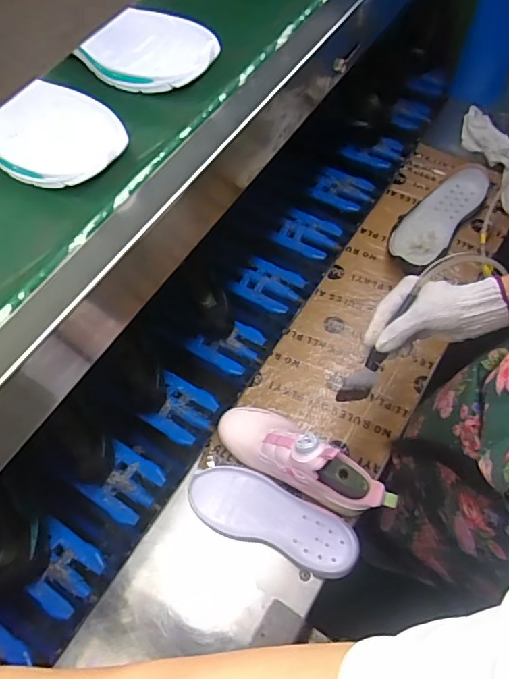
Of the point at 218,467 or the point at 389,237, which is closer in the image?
the point at 218,467

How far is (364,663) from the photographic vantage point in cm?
19.7

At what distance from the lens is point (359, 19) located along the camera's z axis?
572mm

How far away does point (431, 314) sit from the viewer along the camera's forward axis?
0.521 m

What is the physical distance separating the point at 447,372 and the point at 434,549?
275 mm

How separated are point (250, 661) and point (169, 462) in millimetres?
688

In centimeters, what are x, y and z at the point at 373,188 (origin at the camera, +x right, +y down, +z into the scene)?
(23.9, -30.3, 96.5)

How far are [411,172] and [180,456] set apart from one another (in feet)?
2.292

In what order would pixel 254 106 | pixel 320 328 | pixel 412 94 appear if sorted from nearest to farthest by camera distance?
1. pixel 254 106
2. pixel 320 328
3. pixel 412 94

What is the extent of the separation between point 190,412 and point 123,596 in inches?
10.59

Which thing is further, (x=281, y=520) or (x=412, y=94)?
(x=412, y=94)

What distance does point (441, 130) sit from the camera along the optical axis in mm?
984

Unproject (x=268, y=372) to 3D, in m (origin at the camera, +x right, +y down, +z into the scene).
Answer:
(0.022, 0.052, 0.758)

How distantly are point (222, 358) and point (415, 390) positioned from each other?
1.040ft

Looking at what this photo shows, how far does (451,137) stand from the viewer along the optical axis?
963 mm

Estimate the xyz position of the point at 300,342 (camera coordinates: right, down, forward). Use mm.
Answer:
(74, 5, 776)

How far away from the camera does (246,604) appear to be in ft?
2.017

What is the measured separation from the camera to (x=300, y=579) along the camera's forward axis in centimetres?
62.4

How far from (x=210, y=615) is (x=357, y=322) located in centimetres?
47.2

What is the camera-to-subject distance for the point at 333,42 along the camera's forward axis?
54.8 centimetres

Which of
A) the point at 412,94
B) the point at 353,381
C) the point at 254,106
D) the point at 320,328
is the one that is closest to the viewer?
the point at 254,106

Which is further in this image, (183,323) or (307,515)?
(183,323)

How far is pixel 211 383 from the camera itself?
4.009 feet
